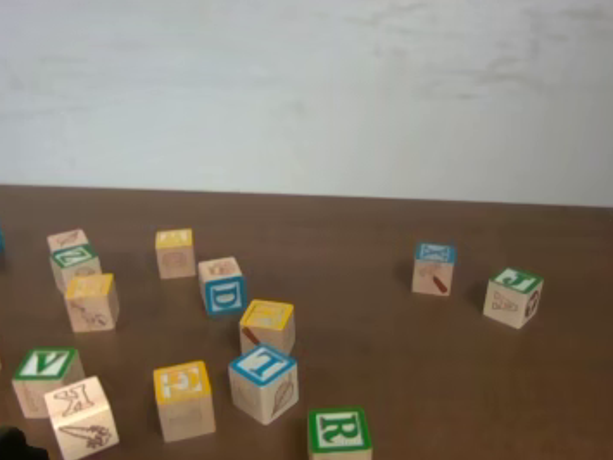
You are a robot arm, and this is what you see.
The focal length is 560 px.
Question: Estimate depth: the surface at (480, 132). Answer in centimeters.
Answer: About 59.4 cm.

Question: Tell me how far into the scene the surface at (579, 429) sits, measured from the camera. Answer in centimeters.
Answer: 32.4 cm from the camera.

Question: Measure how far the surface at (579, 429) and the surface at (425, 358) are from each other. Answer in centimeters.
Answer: That's roughly 10.3 cm.

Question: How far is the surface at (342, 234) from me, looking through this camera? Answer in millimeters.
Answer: The depth is 558 mm.

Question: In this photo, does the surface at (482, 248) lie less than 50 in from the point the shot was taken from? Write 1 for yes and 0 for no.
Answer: 1

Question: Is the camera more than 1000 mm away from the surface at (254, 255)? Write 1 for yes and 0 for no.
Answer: 0

